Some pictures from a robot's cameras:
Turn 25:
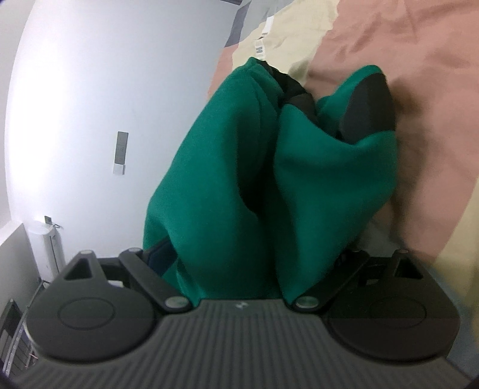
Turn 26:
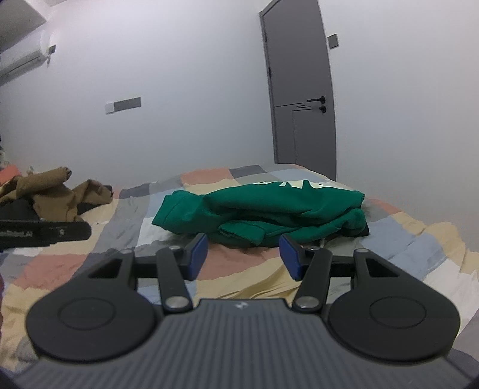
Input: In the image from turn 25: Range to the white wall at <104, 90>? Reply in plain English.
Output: Looking through the camera, the white wall at <104, 90> is about 5 feet away.
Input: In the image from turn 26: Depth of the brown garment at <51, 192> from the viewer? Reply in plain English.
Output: Relative to the camera, the brown garment at <51, 192> sits at a depth of 2 feet.
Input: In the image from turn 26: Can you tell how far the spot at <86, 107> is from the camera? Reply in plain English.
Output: The z-distance from the camera to the spot at <86, 107> is 5 feet.
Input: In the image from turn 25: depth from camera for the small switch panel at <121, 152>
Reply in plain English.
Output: The small switch panel at <121, 152> is at a depth of 5 feet.
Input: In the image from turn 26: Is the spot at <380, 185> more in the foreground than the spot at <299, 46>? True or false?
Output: True.
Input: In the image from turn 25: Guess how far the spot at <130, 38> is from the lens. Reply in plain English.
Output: The camera sees the spot at <130, 38> at a depth of 4 feet.
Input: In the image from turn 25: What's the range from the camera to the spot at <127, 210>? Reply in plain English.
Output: From where the picture was taken, the spot at <127, 210> is about 6 feet away.
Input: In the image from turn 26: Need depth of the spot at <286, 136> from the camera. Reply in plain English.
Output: From the lens, the spot at <286, 136> is about 7 feet away.
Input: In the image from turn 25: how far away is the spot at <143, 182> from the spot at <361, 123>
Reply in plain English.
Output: A straight line from the spot at <361, 123> to the spot at <143, 182> would be 6 feet long.
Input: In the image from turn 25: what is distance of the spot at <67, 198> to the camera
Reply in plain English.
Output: The range from the camera to the spot at <67, 198> is 5 feet.
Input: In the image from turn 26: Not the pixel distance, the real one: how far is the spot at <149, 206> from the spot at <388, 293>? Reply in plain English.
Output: The segment joining the spot at <149, 206> and the spot at <388, 293> has a length of 3 feet.
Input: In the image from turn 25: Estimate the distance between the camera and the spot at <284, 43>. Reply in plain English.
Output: The distance between the camera and the spot at <284, 43> comes out to 1 foot.
